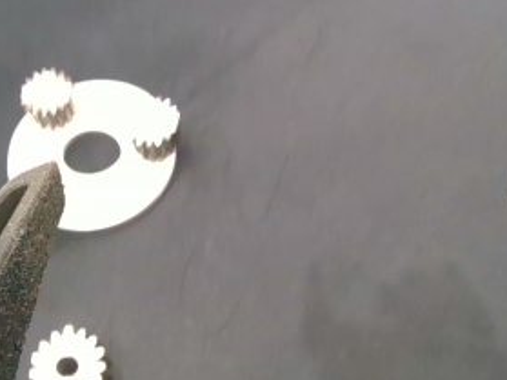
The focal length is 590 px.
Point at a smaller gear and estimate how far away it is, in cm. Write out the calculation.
Position in the image: (46, 95)
Opposite edges: (46, 70), (46, 126)
Size in the image = 126 - 70 = 56 px
Actual size ~ 4.9 cm
Depth = focal length * actual size / size in the image = 590 * 4.9 / 56 = 51.6 cm
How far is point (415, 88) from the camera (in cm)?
53.1
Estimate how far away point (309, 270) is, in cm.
45.2
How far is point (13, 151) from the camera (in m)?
0.50
